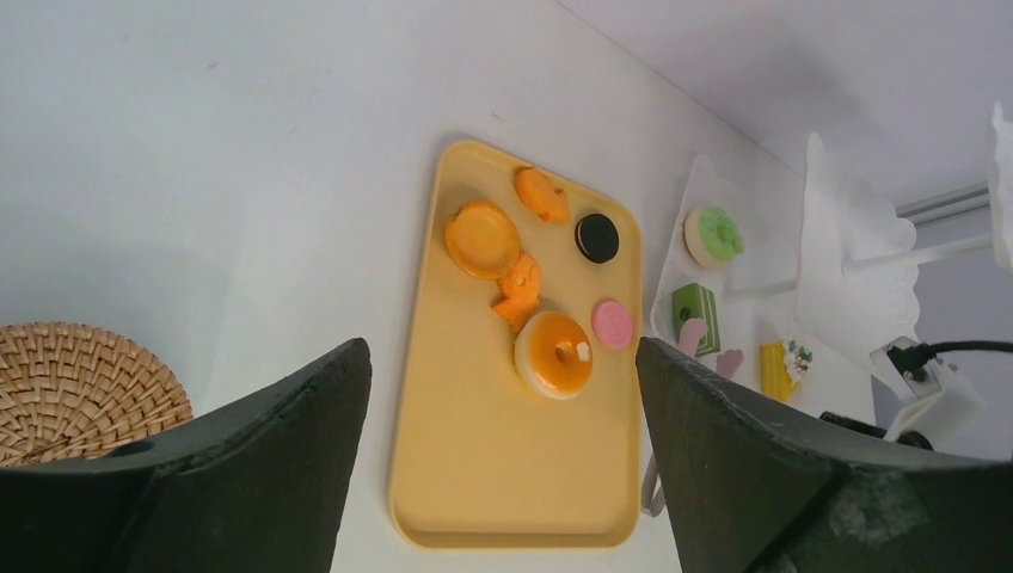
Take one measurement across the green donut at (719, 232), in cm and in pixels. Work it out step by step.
Physical size: about 6.4 cm
Opposite edges: (702, 209), (734, 257)
Apparent size = sqrt((734 - 702)^2 + (257 - 209)^2) = 58 px
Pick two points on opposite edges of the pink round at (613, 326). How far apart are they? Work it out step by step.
Physical size: about 4.5 cm
Opposite edges: (601, 302), (623, 346)
Apparent size = sqrt((623 - 601)^2 + (346 - 302)^2) = 49 px
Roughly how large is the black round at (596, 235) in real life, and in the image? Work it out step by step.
Physical size: about 4.8 cm
Opposite edges: (596, 214), (596, 263)
Apparent size = 263 - 214 = 49 px
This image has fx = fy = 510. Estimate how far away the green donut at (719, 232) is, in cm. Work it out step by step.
Depth = focal length * physical size / apparent size = 510 * 6.4 / 58 = 56.3 cm
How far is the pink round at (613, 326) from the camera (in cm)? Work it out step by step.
Depth = focal length * physical size / apparent size = 510 * 4.5 / 49 = 46.8 cm
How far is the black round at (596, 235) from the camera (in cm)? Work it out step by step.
Depth = focal length * physical size / apparent size = 510 * 4.8 / 49 = 50.0 cm
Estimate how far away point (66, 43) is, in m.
0.29
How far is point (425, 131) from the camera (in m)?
0.42
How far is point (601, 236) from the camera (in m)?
0.48
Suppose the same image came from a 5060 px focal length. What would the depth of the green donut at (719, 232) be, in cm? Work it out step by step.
Depth = focal length * physical size / apparent size = 5060 * 6.4 / 58 = 558.3 cm
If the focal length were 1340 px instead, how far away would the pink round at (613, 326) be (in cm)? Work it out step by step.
Depth = focal length * physical size / apparent size = 1340 * 4.5 / 49 = 123.1 cm
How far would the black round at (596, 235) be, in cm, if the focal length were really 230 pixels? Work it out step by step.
Depth = focal length * physical size / apparent size = 230 * 4.8 / 49 = 22.5 cm
